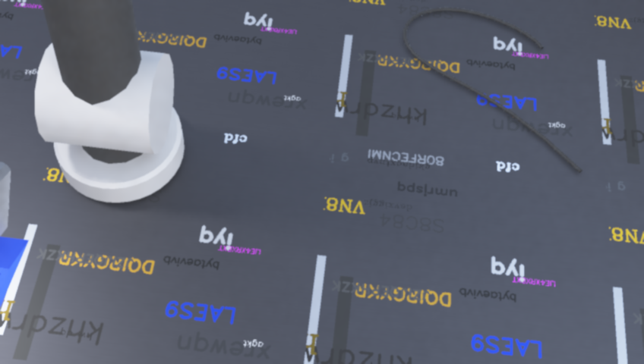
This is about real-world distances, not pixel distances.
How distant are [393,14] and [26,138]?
451 millimetres

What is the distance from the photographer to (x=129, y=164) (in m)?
0.949

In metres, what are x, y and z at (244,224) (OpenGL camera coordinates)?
(-0.080, -0.044, -0.955)

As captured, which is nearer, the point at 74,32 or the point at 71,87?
the point at 74,32

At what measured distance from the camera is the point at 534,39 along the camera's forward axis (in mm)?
1096

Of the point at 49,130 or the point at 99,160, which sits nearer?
the point at 49,130

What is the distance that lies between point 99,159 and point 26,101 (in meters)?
0.148

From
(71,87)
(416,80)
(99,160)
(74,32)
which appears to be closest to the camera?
(74,32)

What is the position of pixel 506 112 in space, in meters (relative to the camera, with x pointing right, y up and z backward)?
(0.208, 0.078, -1.041)

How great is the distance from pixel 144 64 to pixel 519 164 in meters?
0.413

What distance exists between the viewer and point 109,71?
842 millimetres

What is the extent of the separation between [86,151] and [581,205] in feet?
1.707

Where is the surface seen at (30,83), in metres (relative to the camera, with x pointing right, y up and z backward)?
(-0.330, 0.112, -1.047)

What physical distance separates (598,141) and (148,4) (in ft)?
1.807

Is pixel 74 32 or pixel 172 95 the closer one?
pixel 74 32

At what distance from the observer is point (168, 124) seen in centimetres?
95.6

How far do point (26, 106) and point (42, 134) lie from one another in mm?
148

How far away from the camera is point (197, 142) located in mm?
1009

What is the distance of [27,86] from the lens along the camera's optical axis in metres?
1.044

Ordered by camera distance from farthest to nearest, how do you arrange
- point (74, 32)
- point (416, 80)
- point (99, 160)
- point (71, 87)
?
point (416, 80)
point (99, 160)
point (71, 87)
point (74, 32)

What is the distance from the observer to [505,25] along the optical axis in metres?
1.110

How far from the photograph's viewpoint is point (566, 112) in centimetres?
104.3

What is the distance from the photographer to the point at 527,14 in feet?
3.684
